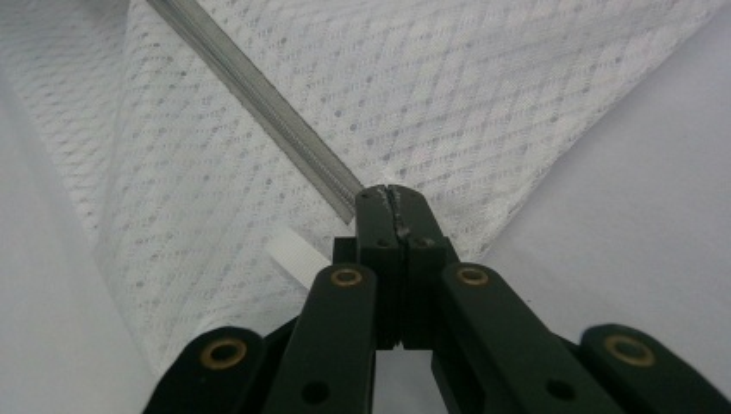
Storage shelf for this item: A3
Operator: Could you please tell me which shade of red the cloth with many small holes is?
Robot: It isn't red; it's white.
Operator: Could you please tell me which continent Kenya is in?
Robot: Kenya is in Africa.
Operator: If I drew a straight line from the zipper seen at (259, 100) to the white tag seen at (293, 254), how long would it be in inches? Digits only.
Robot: 2.3
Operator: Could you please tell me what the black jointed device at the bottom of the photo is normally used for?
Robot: It is used for gripping and picking up objects.
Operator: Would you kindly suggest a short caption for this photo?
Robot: Gripper at a zipper on mesh fabric
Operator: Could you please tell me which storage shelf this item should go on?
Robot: Shelf A3
